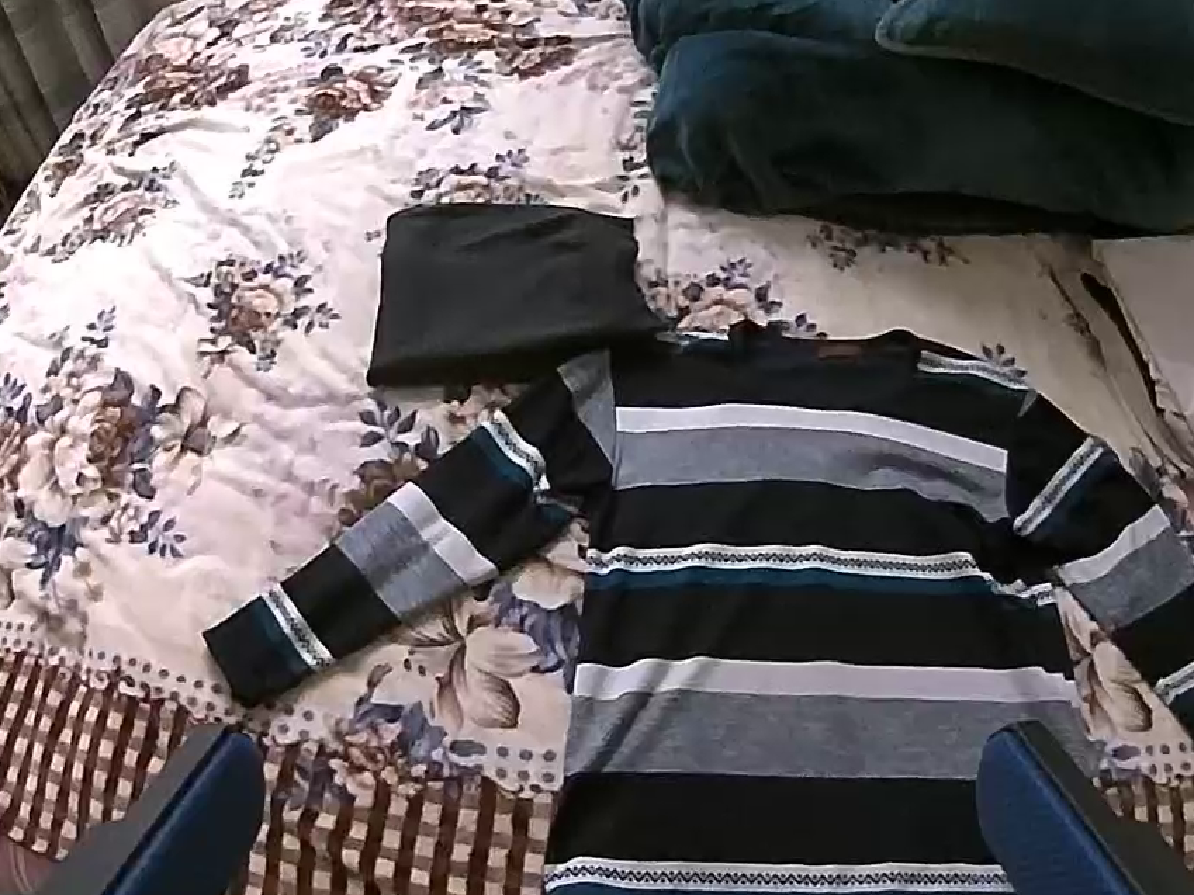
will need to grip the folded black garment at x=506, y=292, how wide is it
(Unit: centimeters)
27.2 cm.

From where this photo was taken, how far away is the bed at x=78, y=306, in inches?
37.2 in.

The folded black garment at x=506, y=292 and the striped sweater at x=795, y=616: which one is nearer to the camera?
The striped sweater.

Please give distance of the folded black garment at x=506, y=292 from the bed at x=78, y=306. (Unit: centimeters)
60.5 cm.

